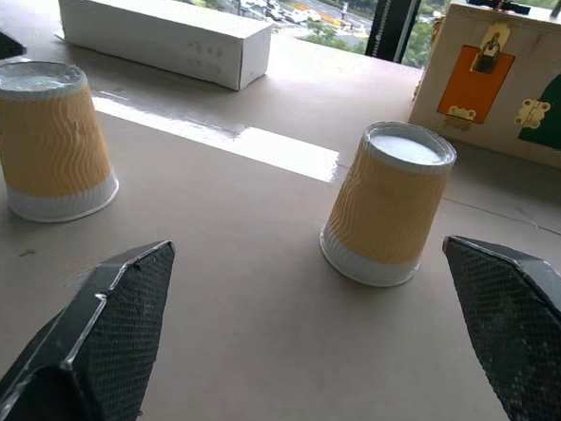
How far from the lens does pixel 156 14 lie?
17.43 inches

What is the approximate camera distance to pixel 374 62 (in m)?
0.59

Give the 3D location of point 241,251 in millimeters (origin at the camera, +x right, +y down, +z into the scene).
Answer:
(-25, 26, 239)

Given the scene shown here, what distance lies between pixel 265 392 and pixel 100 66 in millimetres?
447

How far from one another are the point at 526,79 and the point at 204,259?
0.36 m

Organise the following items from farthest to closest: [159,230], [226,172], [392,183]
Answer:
[226,172] > [159,230] > [392,183]

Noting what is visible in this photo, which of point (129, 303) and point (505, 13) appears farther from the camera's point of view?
point (505, 13)

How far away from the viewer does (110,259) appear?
0.08 meters

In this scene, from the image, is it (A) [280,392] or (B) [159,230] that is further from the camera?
(B) [159,230]

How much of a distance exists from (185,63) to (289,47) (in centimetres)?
21.2

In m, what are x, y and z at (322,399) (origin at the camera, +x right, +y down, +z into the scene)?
(0.019, 0.087, 0.171)

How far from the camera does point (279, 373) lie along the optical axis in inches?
7.02

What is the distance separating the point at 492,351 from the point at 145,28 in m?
0.50

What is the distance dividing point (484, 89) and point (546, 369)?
391 millimetres

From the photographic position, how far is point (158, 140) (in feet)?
1.11

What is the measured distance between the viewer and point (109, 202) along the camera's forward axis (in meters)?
0.26

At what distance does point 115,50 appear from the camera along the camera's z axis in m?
0.49

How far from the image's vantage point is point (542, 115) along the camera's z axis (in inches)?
14.90

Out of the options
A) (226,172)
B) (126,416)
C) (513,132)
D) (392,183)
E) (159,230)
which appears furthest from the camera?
(513,132)

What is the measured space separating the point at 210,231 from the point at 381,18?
0.67 meters

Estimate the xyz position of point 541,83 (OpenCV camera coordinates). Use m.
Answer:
(0.253, -0.124, 0.363)

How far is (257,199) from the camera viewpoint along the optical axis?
284 millimetres

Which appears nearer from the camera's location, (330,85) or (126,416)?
(126,416)
